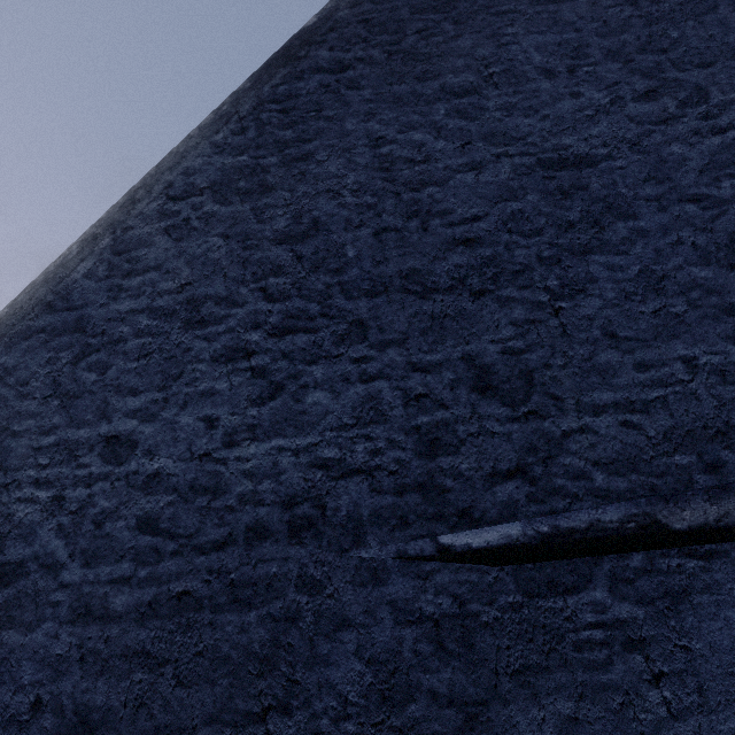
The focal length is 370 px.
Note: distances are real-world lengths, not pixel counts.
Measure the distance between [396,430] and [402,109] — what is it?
2.34m

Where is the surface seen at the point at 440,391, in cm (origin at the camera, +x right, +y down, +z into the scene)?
(43, 14, 216)

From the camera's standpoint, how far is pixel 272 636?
1.92 meters

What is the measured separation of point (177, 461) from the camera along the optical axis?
2186 mm

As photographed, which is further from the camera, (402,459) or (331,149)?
(331,149)

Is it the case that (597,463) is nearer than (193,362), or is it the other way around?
(597,463)

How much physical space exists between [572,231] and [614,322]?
2.11 feet

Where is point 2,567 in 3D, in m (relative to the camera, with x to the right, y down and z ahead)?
(-2.11, 1.16, 2.12)

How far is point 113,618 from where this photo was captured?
6.59ft

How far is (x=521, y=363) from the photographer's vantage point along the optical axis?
2156 millimetres

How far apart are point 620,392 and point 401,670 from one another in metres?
1.88

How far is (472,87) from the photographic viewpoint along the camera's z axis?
107 inches

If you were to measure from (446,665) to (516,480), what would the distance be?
0.98m

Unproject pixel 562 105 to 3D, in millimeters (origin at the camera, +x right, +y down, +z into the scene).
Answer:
(1377, -1856, 2600)

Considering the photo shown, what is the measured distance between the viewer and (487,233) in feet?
7.85

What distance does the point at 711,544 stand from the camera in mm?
1864

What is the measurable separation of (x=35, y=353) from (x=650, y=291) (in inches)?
155

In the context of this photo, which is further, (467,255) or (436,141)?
(436,141)

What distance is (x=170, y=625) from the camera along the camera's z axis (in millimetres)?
1978

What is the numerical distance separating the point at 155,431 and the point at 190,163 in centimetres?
199

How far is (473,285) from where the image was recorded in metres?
2.31
